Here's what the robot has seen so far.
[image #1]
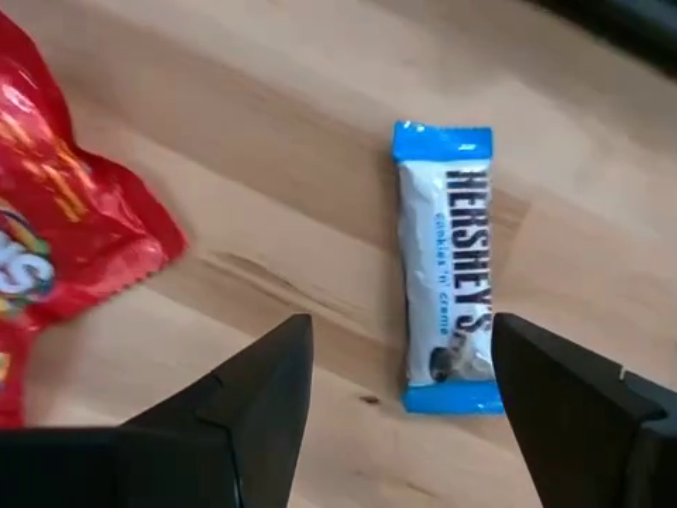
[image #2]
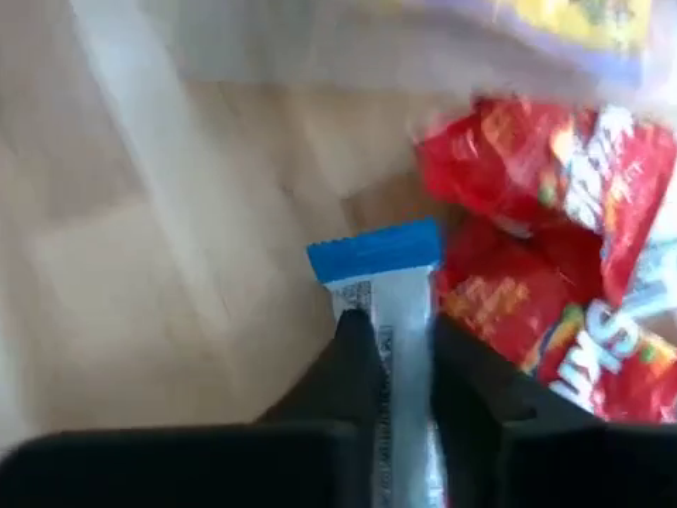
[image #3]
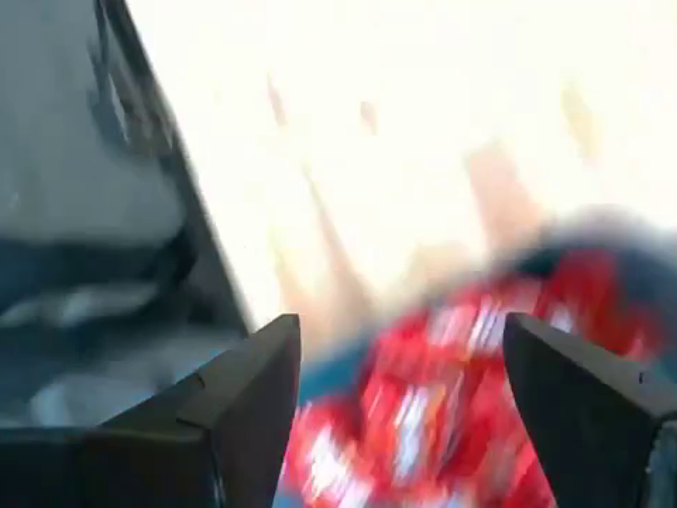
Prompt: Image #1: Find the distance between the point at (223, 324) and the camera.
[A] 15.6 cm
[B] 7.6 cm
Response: A

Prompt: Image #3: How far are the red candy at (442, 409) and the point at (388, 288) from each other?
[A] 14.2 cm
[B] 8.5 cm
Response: B

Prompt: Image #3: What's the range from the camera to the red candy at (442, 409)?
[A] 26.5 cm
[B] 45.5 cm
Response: A

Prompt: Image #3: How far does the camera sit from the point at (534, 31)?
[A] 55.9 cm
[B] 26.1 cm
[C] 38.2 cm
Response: B

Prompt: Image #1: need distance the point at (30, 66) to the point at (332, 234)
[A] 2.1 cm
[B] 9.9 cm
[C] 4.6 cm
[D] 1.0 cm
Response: B

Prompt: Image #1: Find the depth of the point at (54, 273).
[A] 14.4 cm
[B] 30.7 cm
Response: A

